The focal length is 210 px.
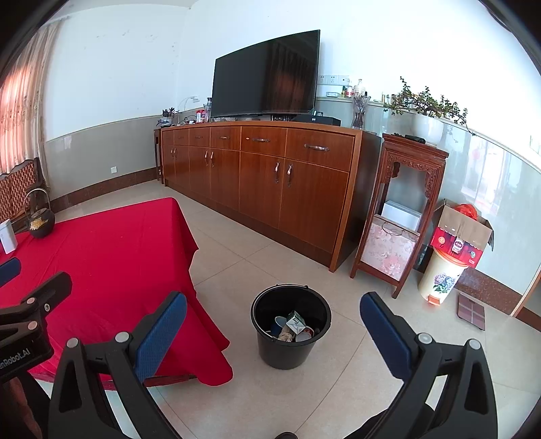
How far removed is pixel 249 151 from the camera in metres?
1.266

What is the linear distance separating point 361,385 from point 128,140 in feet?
10.990

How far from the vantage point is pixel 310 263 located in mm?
1216

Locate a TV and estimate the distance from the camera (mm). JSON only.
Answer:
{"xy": [267, 74], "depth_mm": 1251}

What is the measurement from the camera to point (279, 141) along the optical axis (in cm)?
109.4

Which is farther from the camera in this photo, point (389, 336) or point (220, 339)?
point (220, 339)

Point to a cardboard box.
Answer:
[457, 243]

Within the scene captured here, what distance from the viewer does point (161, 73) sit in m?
2.001

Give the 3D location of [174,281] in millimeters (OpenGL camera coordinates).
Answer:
(-192, -95, -370)

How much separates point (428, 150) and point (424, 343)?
902 mm

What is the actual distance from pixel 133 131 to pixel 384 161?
9.759 feet

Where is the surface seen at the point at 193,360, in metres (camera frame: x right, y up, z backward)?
(-0.207, -0.336, -0.446)

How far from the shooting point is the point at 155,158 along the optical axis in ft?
8.457

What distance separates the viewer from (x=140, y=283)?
0.351 meters

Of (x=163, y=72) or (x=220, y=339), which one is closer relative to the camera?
(x=220, y=339)

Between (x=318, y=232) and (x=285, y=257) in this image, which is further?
(x=285, y=257)

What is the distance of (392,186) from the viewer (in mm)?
1137

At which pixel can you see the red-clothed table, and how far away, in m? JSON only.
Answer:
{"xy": [112, 257], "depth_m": 0.410}

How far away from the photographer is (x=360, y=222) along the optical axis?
1.247 meters

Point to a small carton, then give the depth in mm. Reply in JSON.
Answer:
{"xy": [296, 321], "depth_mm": 605}

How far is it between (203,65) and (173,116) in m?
0.840

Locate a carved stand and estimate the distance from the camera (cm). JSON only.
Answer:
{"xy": [399, 216], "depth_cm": 99.0}

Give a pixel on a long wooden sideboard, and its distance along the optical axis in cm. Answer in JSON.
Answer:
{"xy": [264, 179], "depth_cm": 126.7}
